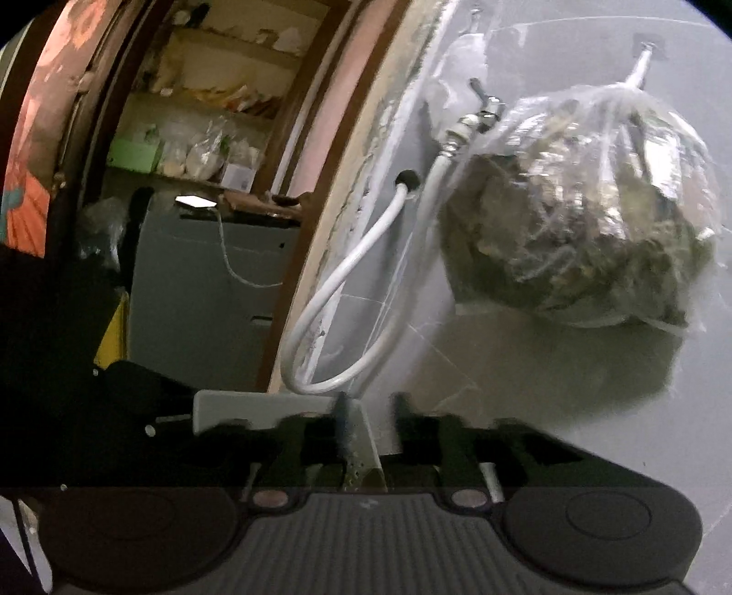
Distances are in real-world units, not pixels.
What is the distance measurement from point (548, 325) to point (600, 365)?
0.263ft

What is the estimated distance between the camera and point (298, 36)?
4.236ft

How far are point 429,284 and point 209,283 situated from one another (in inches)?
24.62

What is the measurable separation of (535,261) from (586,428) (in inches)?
7.66

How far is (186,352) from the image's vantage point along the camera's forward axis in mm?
906

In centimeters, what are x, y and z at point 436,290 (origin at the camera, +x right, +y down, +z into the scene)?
(10.4, -4.1, 51.6)

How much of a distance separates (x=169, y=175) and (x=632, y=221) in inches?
69.30

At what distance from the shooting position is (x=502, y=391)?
0.389 meters

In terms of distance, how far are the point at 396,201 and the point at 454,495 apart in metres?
0.490

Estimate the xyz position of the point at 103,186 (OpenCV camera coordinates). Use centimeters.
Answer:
(-128.4, -63.1, 118.0)

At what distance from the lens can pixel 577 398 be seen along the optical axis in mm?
304

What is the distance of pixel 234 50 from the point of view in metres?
1.213

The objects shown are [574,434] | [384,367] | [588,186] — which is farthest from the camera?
[384,367]

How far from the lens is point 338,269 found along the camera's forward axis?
1.439 feet

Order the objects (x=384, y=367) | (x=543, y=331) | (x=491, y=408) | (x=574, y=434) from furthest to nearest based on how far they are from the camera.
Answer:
(x=384, y=367) → (x=491, y=408) → (x=543, y=331) → (x=574, y=434)

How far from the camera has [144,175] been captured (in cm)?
127.5

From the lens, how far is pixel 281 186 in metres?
1.527

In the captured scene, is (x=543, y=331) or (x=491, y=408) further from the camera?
(x=491, y=408)

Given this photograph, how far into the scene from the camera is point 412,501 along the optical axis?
2.08 inches

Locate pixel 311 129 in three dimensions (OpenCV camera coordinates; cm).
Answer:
(-26.8, -87.5, 139.7)

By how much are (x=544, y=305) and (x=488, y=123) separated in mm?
273

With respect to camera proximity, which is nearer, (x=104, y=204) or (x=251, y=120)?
(x=104, y=204)

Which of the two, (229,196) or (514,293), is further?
(229,196)
